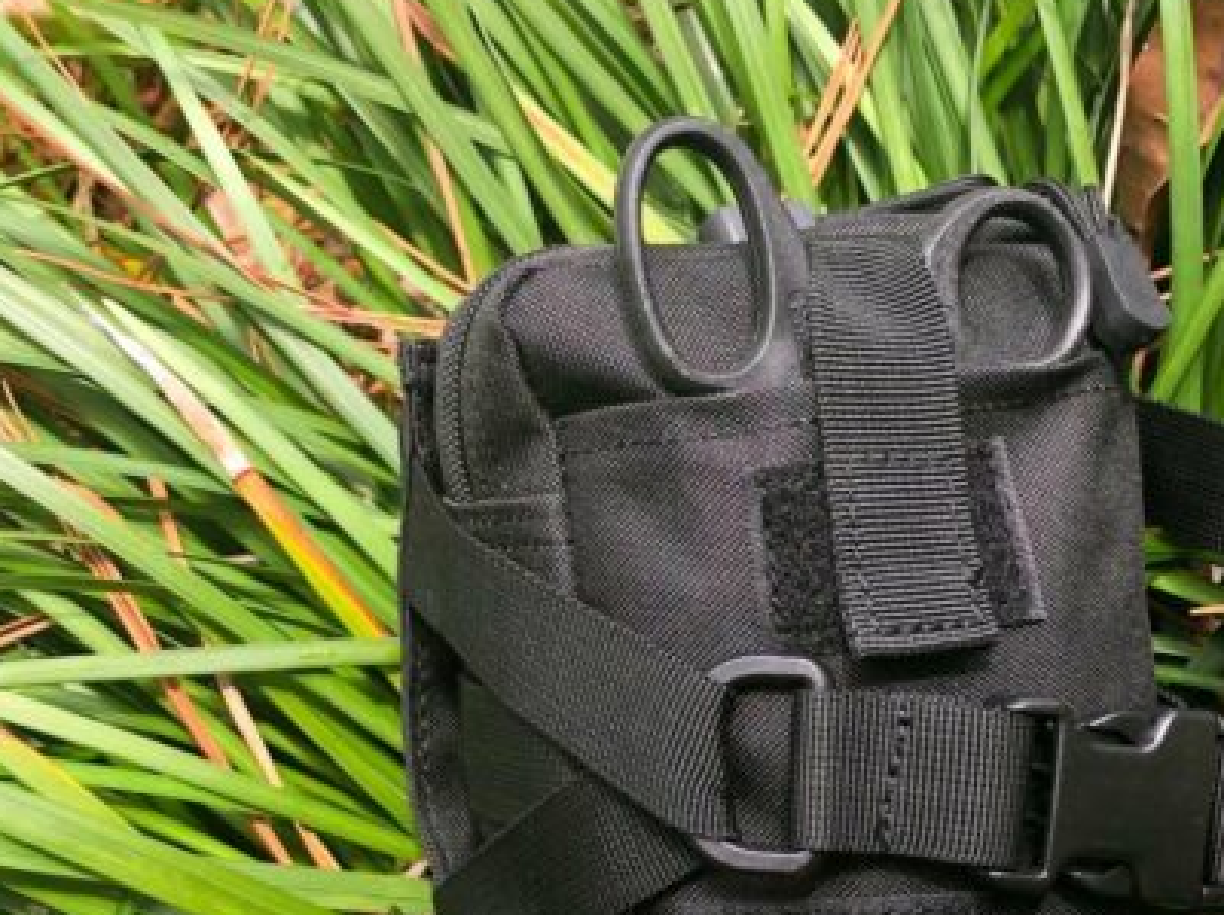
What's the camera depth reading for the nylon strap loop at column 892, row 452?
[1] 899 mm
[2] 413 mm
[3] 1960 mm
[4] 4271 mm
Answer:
2
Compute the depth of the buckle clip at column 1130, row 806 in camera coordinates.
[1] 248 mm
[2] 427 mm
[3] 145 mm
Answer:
2
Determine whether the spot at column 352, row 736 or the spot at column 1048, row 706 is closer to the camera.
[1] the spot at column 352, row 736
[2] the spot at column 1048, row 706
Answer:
2
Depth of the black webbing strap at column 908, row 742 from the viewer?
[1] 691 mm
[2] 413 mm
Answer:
2
